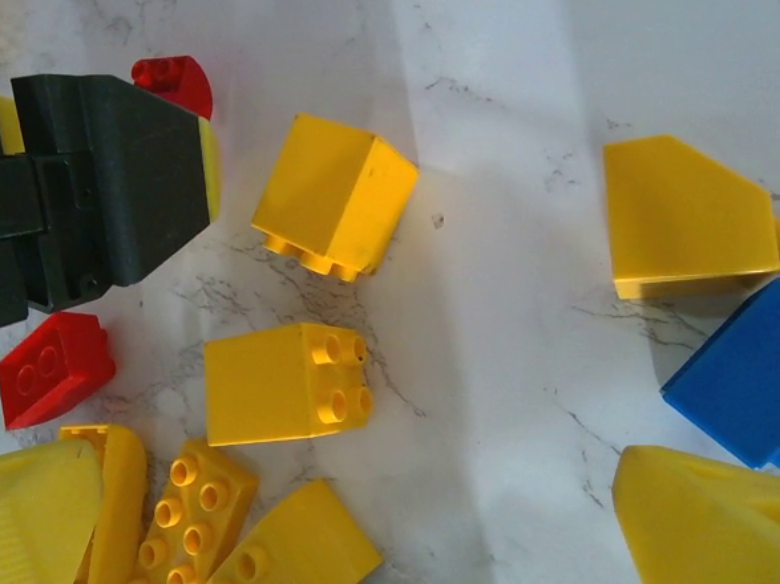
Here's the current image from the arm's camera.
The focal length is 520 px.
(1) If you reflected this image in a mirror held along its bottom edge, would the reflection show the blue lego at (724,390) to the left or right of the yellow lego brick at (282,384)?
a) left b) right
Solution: b)
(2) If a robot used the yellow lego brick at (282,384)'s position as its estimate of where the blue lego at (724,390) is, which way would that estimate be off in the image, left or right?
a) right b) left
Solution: b)
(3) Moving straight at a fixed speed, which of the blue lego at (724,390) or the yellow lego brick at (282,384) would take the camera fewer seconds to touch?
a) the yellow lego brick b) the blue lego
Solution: b)
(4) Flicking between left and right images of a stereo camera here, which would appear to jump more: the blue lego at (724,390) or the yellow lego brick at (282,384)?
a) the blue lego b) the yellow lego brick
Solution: a)
